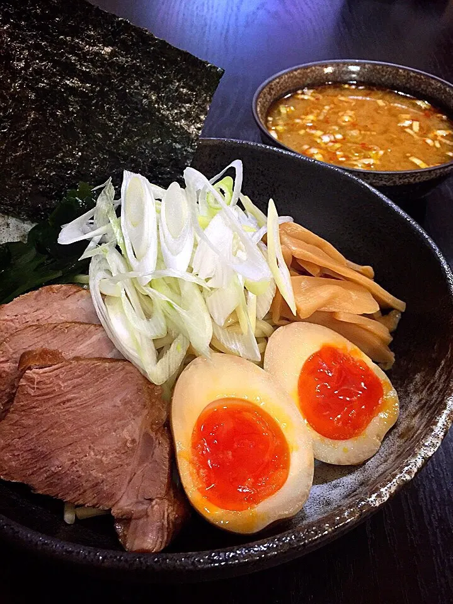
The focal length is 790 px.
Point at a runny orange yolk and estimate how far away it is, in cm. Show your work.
Position in the image: (238, 453)
Endpoints: (225, 398), (251, 506)
Size in pixels = √((251 - 225)² + (506 - 398)²) = 111 px
Physical size ≈ 3.0 cm
Distance from the camera = focal length · physical size / size in pixels = 790 · 3.0 / 111 = 21.4 cm
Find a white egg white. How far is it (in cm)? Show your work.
Position in the image: (266, 398)
Endpoints: (206, 358), (276, 519)
Size in pixels = √((276 - 206)² + (519 - 358)²) = 176 px
Physical size ≈ 4.9 cm
Distance from the camera = focal length · physical size / size in pixels = 790 · 4.9 / 176 = 22.0 cm
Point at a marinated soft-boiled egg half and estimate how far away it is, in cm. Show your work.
Position in the image: (240, 444)
Endpoints: (206, 358), (269, 523)
Size in pixels = √((269 - 206)² + (523 - 358)²) = 177 px
Physical size ≈ 4.8 cm
Distance from the camera = focal length · physical size / size in pixels = 790 · 4.8 / 177 = 21.4 cm
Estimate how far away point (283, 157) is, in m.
0.29
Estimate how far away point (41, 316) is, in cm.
22.9
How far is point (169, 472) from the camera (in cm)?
21.1
